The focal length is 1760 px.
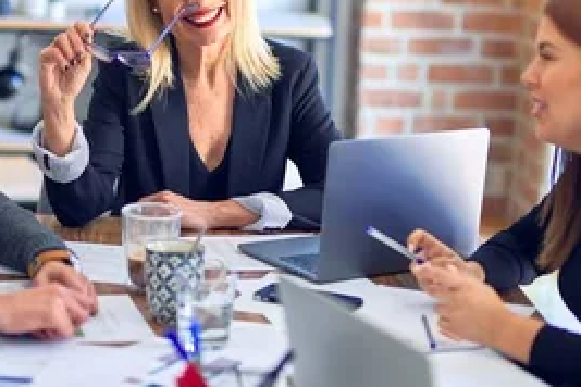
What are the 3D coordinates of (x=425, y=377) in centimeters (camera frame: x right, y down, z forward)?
(12, 16, 154)

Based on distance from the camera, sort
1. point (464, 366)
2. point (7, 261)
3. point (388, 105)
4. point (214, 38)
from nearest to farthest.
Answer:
1. point (464, 366)
2. point (7, 261)
3. point (214, 38)
4. point (388, 105)

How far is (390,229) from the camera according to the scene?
8.25 feet

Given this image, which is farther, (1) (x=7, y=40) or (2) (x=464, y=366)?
(1) (x=7, y=40)

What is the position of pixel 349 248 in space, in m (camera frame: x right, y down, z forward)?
(0.08, 0.08, 2.50)

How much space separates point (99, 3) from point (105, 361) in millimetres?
3618

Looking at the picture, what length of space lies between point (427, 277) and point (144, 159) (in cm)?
97

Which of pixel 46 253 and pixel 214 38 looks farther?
pixel 214 38

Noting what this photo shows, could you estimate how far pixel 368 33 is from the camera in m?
5.31

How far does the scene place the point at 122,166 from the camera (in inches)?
123

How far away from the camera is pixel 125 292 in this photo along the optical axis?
2.43 metres

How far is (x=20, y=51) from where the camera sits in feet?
18.3

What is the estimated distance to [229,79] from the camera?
10.4ft

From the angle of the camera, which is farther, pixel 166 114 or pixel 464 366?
pixel 166 114

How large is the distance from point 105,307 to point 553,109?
2.14 feet

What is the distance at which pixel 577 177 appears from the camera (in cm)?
241

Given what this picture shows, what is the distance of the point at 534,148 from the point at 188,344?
3.10 m

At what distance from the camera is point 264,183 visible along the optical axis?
3.15 meters

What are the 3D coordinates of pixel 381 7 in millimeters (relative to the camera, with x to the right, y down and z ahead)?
(274, -558, 5292)

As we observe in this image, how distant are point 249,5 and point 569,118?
93 cm

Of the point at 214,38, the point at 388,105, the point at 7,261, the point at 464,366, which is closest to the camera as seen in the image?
the point at 464,366

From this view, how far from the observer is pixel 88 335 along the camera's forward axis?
2204mm

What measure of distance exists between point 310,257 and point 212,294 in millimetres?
481
